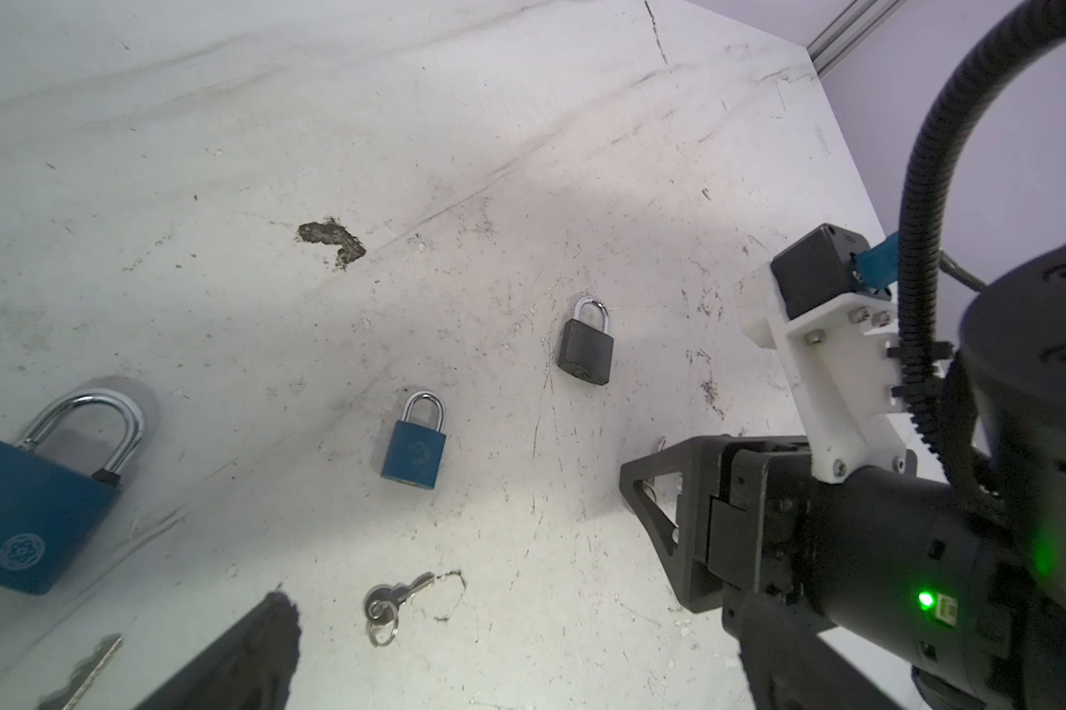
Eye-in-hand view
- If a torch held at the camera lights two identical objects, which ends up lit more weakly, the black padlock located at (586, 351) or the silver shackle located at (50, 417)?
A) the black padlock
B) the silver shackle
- A
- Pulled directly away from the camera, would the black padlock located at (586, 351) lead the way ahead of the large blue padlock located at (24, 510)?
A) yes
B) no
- A
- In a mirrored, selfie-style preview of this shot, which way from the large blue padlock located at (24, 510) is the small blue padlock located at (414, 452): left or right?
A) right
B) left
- B
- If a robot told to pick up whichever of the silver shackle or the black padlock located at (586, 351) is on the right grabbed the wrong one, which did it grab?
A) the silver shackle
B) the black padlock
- A
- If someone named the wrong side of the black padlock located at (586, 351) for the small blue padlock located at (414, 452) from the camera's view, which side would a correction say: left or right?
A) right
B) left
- B
